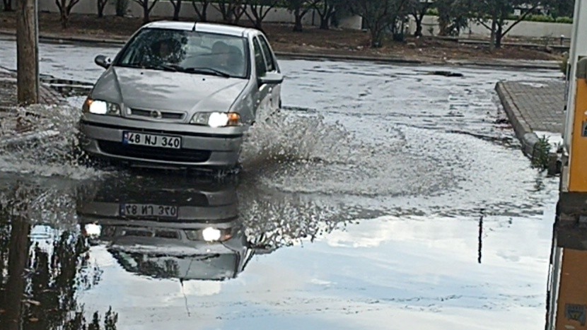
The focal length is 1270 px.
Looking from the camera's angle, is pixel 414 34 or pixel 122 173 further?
pixel 414 34

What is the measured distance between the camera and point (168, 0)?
5723 centimetres

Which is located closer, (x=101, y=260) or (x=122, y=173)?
(x=101, y=260)

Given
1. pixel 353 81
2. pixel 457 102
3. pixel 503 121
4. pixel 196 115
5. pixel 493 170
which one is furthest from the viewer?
pixel 353 81

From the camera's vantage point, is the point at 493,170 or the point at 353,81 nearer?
the point at 493,170

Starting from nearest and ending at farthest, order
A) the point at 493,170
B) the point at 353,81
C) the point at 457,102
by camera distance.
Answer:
the point at 493,170 → the point at 457,102 → the point at 353,81

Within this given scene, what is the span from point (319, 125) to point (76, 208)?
4.94m

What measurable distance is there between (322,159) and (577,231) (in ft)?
14.3

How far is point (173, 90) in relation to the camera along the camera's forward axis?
13.0 meters

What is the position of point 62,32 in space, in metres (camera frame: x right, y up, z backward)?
(-9.05, 5.19, -49.39)

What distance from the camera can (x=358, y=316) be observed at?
740 centimetres

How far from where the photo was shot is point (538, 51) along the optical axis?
57.3m

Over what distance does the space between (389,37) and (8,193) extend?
46002mm

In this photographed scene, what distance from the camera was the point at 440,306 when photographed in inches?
307

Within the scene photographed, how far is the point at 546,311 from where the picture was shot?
782 cm

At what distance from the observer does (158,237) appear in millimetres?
9624

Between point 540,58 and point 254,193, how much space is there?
42.6 m

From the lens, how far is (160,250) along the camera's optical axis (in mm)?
9102

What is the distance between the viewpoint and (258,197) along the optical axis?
11989mm

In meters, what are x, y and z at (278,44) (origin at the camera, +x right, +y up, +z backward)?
(-0.62, 4.81, -50.59)

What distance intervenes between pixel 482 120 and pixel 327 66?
53.8ft

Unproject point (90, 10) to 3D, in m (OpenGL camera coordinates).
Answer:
(-9.36, 7.13, -58.32)

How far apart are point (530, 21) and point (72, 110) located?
52.9 meters
